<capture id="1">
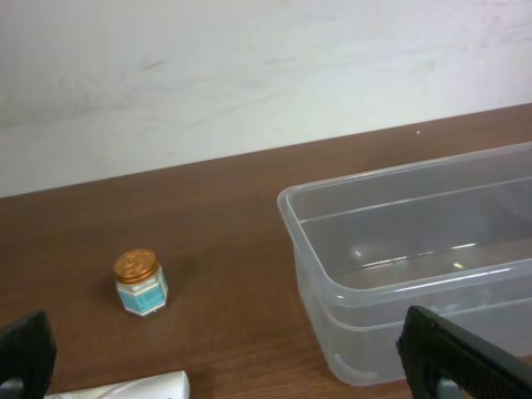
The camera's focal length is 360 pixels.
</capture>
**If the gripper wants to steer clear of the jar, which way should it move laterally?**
right

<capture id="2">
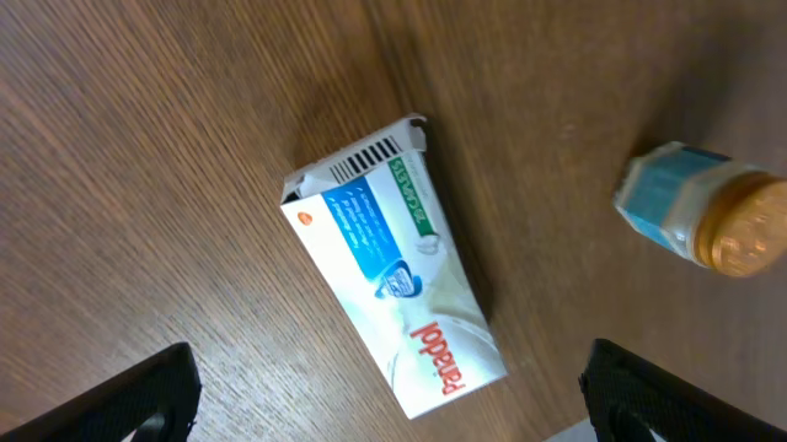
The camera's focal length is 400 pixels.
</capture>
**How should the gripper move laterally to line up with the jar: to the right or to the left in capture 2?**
right

